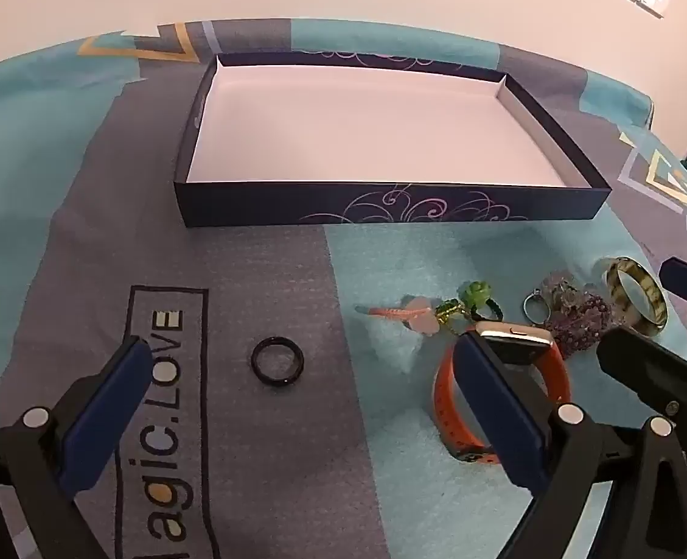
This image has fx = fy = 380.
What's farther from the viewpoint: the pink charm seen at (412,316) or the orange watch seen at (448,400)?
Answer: Checking the pink charm seen at (412,316) against the orange watch seen at (448,400), the farther from the camera turns out to be the pink charm.
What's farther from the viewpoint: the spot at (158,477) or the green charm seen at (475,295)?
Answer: Checking the spot at (158,477) against the green charm seen at (475,295), the farther from the camera turns out to be the green charm seen at (475,295).
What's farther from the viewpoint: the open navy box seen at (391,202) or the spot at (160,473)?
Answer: Checking the open navy box seen at (391,202) against the spot at (160,473), the farther from the camera turns out to be the open navy box seen at (391,202).
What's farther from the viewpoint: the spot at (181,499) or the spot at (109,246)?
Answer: Checking the spot at (181,499) against the spot at (109,246), the farther from the camera turns out to be the spot at (109,246).
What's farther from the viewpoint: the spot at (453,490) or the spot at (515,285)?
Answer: Checking the spot at (453,490) against the spot at (515,285), the farther from the camera turns out to be the spot at (515,285).
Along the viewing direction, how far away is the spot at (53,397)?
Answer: In this image, the depth of the spot at (53,397) is roughly 12 cm.
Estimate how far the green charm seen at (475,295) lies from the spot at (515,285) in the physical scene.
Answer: Going straight from the spot at (515,285) to the green charm seen at (475,295) covers 4 cm.
